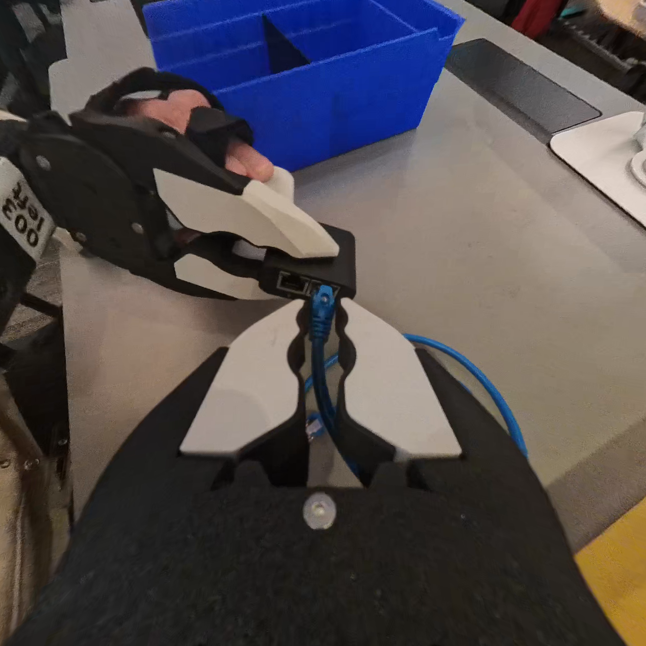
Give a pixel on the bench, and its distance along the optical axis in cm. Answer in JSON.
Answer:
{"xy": [454, 244], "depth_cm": 28.2}

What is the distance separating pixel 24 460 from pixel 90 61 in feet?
2.061

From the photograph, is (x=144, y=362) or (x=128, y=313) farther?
(x=128, y=313)

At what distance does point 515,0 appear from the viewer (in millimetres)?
730

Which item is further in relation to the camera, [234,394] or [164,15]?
[164,15]

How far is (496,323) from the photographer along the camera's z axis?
24.3cm

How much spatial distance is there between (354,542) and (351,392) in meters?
0.037

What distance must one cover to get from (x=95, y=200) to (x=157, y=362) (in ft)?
0.463

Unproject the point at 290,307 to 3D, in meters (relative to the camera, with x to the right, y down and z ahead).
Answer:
(-0.014, -0.007, 0.117)

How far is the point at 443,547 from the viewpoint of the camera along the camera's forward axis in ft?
0.147

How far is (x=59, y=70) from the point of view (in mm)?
453

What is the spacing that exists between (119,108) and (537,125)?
47.5cm

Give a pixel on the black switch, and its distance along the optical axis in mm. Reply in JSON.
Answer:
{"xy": [314, 269], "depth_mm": 143}

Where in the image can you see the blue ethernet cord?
(321, 314)

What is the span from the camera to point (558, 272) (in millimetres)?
265

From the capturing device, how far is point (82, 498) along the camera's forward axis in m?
0.191

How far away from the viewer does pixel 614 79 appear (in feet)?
5.292

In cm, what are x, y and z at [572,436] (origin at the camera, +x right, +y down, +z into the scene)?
(18.7, 8.5, 20.3)

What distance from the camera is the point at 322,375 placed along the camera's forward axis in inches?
5.12

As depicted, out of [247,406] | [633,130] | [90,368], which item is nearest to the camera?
[247,406]
